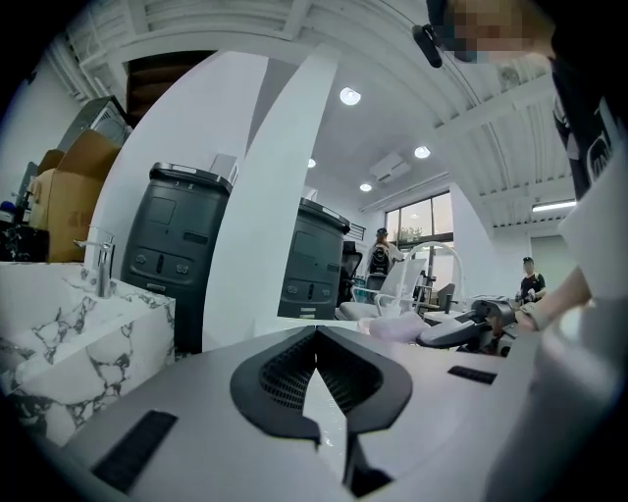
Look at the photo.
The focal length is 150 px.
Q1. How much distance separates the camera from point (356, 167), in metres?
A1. 5.428

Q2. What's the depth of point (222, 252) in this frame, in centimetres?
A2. 37.3

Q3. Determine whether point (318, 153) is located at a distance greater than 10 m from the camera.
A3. Nope

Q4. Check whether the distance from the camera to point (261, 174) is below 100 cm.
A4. Yep

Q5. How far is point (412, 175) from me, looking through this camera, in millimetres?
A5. 4849

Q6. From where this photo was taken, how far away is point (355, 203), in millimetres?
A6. 7081

